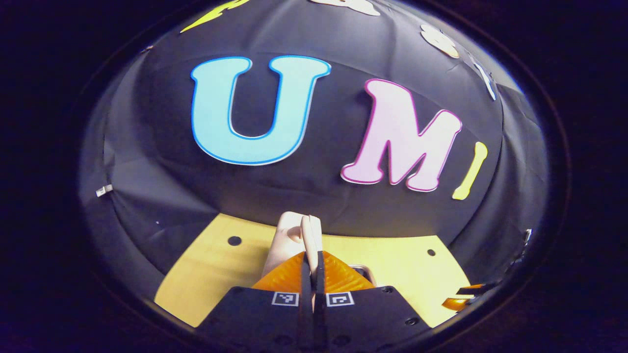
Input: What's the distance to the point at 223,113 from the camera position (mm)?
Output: About 297 millimetres.
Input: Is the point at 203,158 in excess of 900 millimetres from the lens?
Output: No.
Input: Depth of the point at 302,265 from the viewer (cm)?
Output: Approximately 11 centimetres.
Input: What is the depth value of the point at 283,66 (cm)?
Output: 24 centimetres.
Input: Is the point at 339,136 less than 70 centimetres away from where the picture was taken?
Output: Yes.
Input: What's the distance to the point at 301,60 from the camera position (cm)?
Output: Approximately 24 centimetres.
